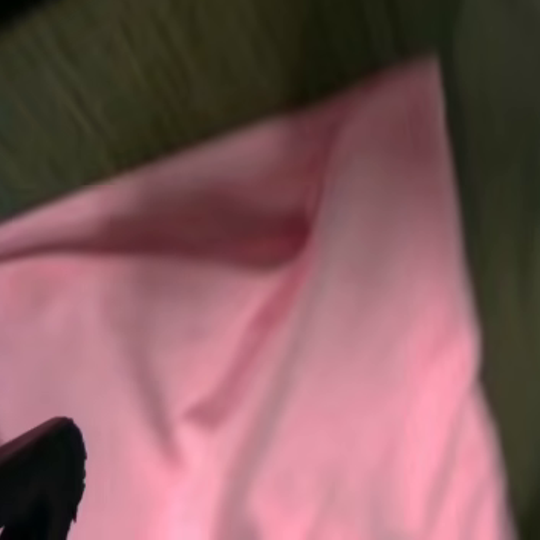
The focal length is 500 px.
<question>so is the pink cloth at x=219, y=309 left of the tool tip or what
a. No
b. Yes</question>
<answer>b.</answer>
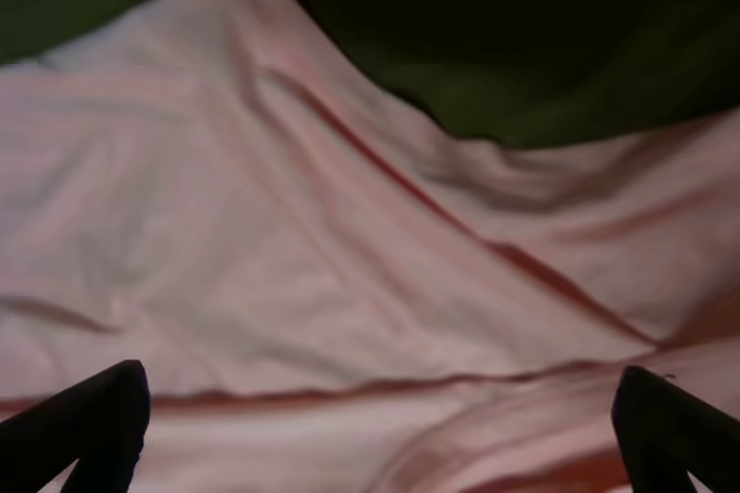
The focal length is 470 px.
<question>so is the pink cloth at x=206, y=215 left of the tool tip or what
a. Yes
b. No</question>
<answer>a.</answer>
